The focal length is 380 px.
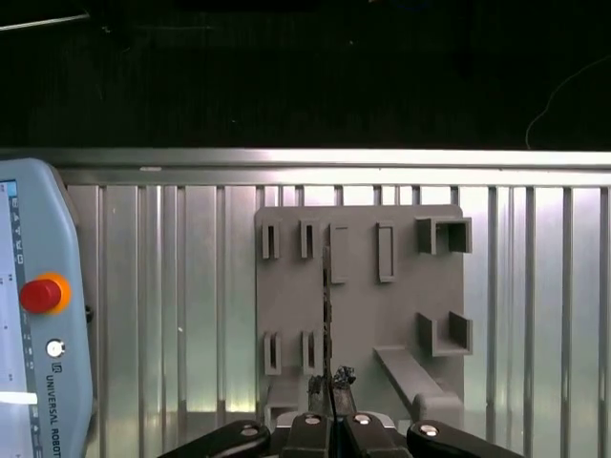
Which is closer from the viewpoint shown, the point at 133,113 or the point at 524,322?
the point at 524,322

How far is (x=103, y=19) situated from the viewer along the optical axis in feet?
3.716

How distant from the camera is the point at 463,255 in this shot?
0.384 metres

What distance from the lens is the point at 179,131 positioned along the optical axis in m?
1.140

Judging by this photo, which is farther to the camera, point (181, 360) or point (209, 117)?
point (209, 117)

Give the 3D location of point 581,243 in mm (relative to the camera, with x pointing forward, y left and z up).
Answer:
(388, -288, -10)

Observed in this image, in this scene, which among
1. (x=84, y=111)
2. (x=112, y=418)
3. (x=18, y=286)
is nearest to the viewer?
(x=18, y=286)

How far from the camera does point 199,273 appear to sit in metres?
0.379

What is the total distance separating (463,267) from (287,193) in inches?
7.63

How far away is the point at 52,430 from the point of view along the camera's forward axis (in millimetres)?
338

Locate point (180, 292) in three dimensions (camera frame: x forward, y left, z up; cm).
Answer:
(37.9, 12.4, -5.8)

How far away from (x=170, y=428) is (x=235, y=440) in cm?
34.0

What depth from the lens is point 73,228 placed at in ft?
1.114

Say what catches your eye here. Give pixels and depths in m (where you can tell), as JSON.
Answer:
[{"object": "ram", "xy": [326, 305]}, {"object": "ribbed metal table", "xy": [544, 316], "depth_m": 0.388}, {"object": "fixture plate", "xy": [363, 316], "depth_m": 0.377}, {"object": "red button", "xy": [43, 295], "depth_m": 0.316}]

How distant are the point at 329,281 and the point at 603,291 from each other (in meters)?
0.288

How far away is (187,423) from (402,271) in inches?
10.48

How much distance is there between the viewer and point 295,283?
0.376 meters

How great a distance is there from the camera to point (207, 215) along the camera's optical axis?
0.378 metres
